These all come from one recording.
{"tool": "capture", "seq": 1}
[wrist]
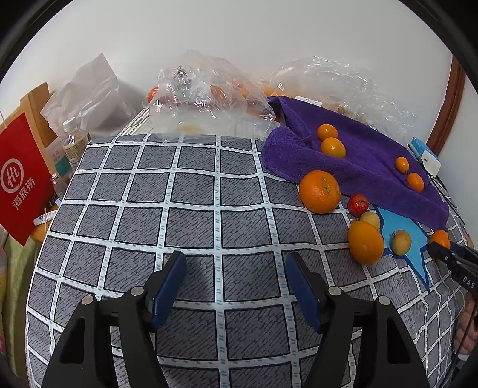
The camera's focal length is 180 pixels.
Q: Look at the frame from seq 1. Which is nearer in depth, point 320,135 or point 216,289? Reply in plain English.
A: Point 320,135 and point 216,289 differ in depth, and the closer of them is point 216,289.
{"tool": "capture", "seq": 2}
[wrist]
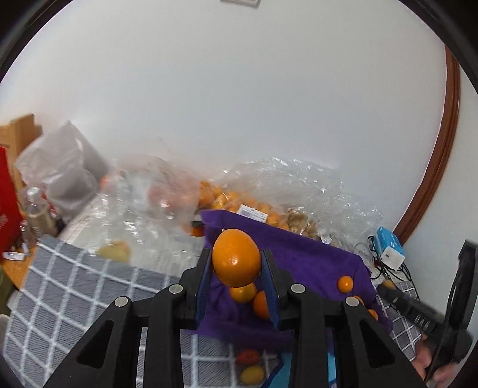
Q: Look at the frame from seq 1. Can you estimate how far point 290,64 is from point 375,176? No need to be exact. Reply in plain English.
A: Between point 375,176 and point 290,64, the distance is 0.30 meters.
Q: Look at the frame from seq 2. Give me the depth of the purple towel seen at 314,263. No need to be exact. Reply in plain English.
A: The purple towel seen at 314,263 is at a depth of 0.33 meters.
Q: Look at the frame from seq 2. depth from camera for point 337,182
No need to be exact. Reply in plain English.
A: Along the camera's viewing axis, point 337,182 is 0.43 meters out.
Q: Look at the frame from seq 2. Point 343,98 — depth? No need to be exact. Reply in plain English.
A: The estimated depth of point 343,98 from the camera is 0.33 meters.
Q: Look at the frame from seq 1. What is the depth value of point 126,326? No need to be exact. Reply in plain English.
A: Point 126,326 sits 0.05 meters from the camera.
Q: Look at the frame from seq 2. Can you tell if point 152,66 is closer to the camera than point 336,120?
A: yes
